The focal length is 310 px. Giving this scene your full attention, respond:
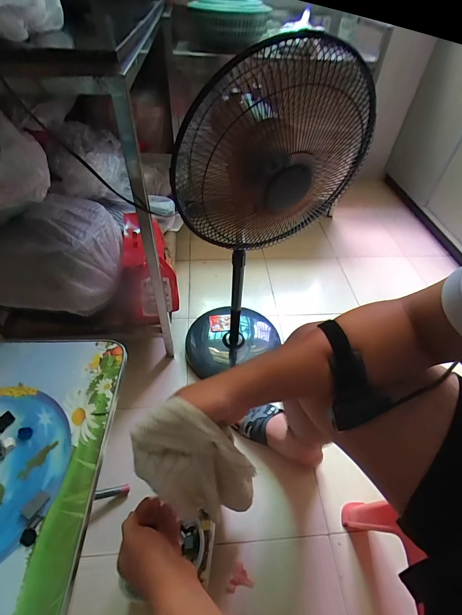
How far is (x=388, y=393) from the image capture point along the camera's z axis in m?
0.360

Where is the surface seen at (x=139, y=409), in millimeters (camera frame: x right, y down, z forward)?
(-272, 303, 912)

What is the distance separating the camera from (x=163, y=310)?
902 millimetres

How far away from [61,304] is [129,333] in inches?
8.84

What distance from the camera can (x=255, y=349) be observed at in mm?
1051

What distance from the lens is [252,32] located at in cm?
105.5

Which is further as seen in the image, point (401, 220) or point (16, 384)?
point (401, 220)

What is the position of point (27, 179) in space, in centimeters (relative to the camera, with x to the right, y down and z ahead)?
(-46.2, -29.2, 69.8)

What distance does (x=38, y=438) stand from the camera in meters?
0.371

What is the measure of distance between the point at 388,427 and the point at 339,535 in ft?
1.644

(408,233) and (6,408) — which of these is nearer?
(6,408)

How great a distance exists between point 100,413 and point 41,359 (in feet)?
0.441

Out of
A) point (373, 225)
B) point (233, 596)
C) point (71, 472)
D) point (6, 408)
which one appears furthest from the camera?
point (373, 225)

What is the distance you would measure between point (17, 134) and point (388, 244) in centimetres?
166.9

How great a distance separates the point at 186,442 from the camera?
1.072 feet

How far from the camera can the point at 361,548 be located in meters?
0.709

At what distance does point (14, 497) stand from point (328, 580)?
2.252 feet

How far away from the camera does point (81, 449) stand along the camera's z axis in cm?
36.5

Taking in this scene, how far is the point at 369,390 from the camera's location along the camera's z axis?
1.168ft

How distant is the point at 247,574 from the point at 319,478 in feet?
0.881

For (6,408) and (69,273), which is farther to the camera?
(69,273)

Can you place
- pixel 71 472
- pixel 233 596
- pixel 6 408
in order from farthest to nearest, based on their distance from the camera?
pixel 233 596 > pixel 6 408 > pixel 71 472

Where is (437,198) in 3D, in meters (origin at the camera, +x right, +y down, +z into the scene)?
(1.117, -0.591, 1.661)
